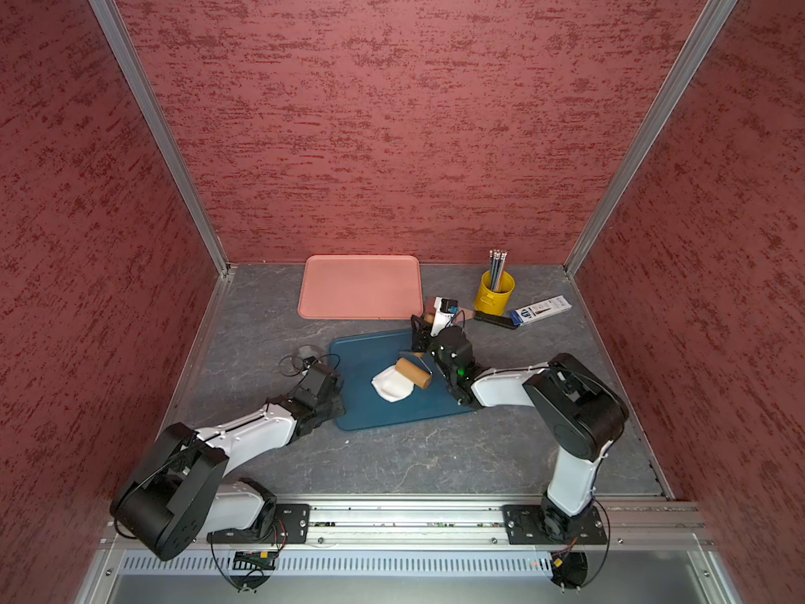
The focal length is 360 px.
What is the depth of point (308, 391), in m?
0.708
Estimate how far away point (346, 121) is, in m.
0.889
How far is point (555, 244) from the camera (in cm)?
120.7
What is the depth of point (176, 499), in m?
0.424
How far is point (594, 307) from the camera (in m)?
1.153
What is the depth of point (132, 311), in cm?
82.2
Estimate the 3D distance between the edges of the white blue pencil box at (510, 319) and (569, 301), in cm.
20.1
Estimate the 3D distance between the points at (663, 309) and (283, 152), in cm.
101.9
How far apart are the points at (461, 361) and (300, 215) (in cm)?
67.8
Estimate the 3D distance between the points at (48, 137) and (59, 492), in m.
0.610
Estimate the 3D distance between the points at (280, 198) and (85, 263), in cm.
51.0
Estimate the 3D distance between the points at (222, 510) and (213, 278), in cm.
87.6
